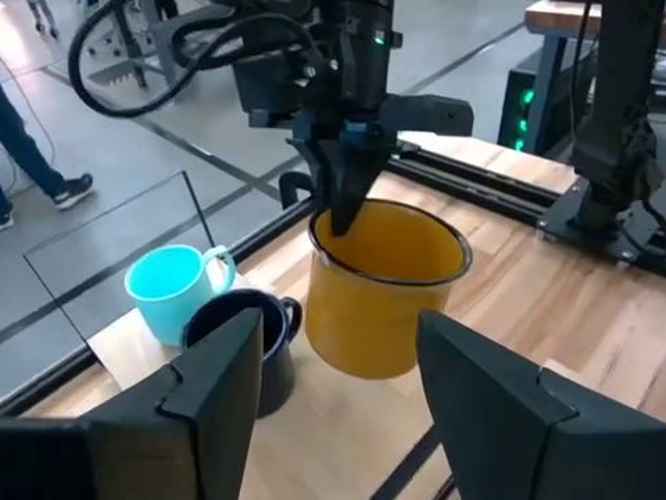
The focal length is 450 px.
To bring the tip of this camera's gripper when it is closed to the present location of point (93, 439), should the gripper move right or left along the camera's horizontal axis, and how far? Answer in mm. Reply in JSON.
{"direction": "left", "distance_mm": 24}

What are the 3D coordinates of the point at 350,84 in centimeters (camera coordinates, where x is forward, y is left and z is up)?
(28.9, -1.1, 10.6)

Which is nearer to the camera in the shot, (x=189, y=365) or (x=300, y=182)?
(x=189, y=365)

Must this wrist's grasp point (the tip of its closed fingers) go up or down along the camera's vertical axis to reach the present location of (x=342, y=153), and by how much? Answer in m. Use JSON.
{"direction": "up", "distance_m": 0.087}

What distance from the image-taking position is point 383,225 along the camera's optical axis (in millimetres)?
355

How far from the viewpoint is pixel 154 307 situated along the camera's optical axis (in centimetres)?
46.5

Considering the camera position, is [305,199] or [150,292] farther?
[305,199]

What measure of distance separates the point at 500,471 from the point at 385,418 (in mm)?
373

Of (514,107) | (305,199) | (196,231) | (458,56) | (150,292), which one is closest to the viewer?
(150,292)

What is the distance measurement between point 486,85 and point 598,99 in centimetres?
281.1

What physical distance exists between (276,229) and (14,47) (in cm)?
500.1

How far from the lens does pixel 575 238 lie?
2.039 ft

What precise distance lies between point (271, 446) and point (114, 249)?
208.0cm

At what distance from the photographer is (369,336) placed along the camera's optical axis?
295 mm

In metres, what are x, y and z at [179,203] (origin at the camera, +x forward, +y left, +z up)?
(2.447, 0.851, 0.258)

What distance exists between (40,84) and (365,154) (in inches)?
193.19

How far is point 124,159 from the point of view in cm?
288.0

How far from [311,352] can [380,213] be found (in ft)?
0.674

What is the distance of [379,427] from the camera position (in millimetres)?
416

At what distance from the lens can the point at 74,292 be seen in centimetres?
199.4

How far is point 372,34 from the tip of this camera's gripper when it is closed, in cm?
22.8

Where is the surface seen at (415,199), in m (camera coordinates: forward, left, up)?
(0.755, -0.135, 0.084)

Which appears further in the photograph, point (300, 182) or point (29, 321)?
point (29, 321)

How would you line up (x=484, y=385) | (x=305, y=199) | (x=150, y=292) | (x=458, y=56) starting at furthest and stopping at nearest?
(x=458, y=56) > (x=305, y=199) > (x=150, y=292) > (x=484, y=385)

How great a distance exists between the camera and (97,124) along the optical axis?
130.95 inches

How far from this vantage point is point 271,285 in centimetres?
63.1

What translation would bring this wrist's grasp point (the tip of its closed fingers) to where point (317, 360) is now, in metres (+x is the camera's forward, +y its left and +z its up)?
(0.370, 0.021, -0.098)
